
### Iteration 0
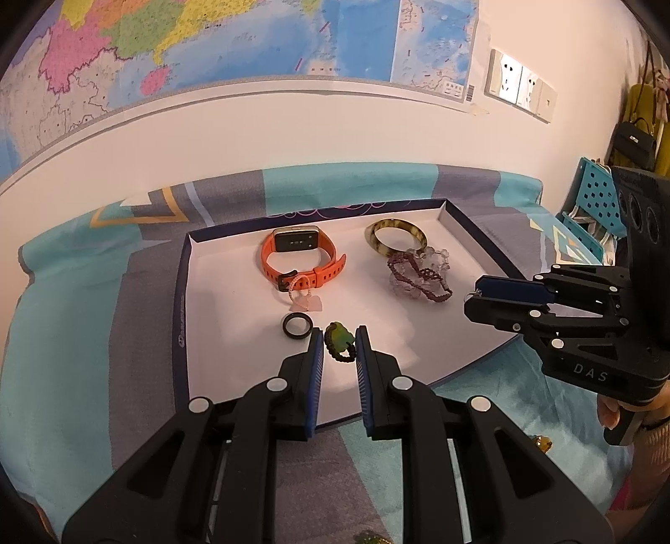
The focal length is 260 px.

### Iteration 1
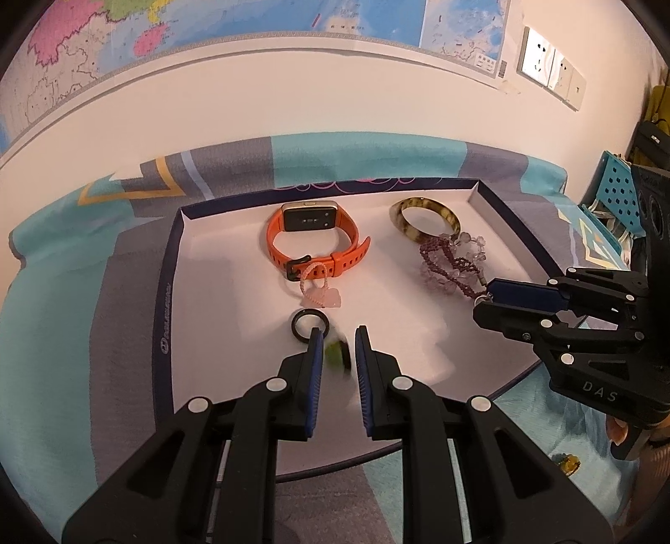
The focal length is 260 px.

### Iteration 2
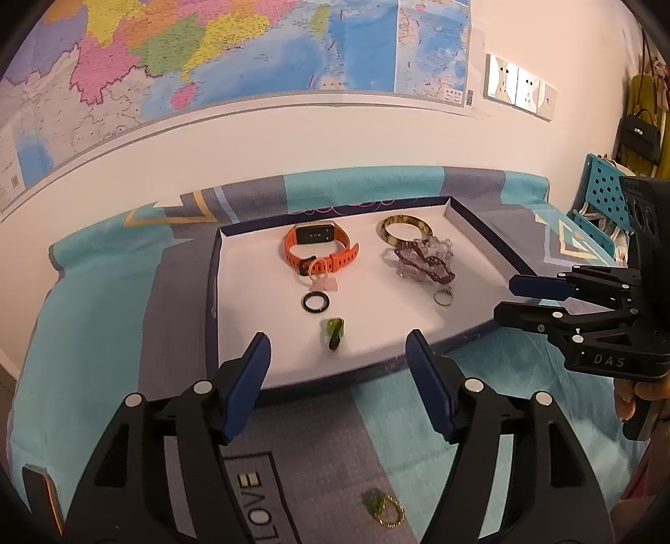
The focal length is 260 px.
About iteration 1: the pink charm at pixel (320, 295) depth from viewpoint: 162mm
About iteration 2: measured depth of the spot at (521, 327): 136mm

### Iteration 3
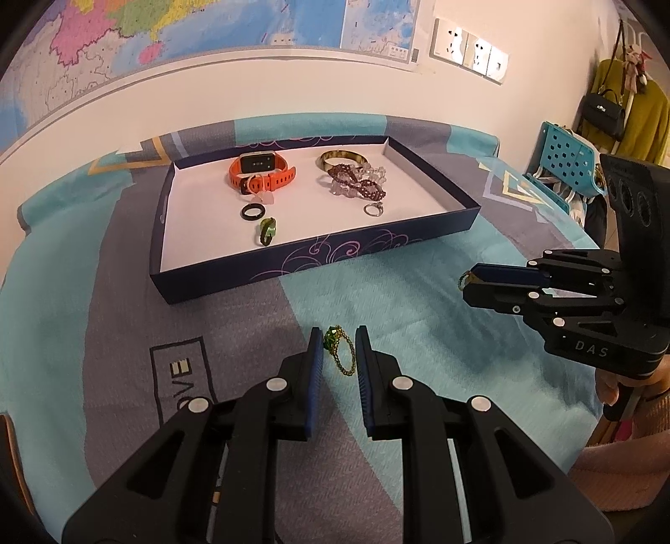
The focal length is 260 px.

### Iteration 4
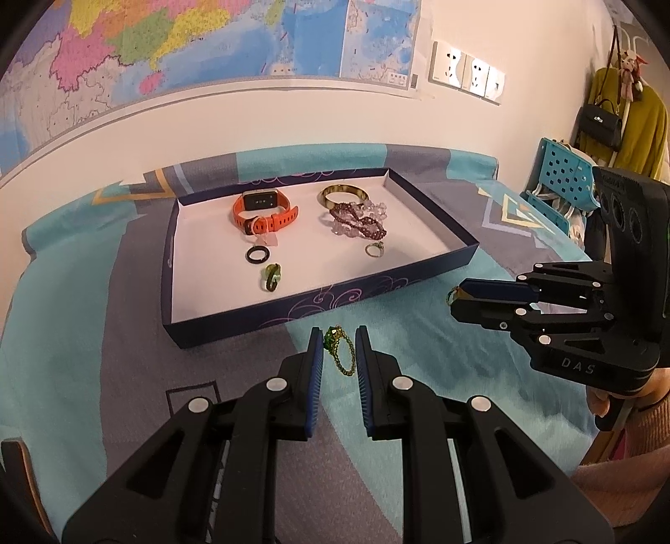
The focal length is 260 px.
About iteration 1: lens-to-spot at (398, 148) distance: 268mm

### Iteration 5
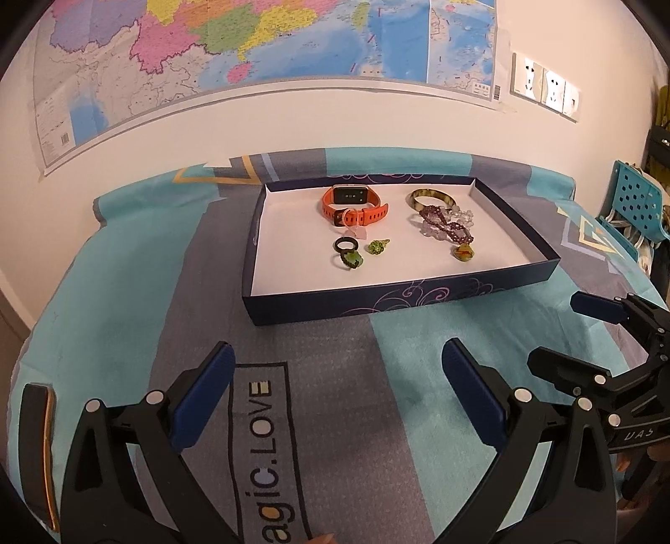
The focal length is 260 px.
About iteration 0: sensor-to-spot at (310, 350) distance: 101mm
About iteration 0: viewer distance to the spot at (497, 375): 166mm
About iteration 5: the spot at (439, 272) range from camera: 220mm
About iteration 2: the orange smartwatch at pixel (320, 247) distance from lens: 273mm
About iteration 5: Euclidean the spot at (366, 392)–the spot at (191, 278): 183mm
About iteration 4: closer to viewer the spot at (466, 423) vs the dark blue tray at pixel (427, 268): The spot at (466, 423)
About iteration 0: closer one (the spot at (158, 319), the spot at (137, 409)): The spot at (137, 409)
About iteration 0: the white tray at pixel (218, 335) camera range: 173mm
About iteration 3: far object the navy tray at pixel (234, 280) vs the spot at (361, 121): The spot at (361, 121)
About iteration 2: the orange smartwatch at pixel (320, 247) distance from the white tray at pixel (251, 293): 90mm
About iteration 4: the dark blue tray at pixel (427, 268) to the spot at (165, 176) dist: 353mm
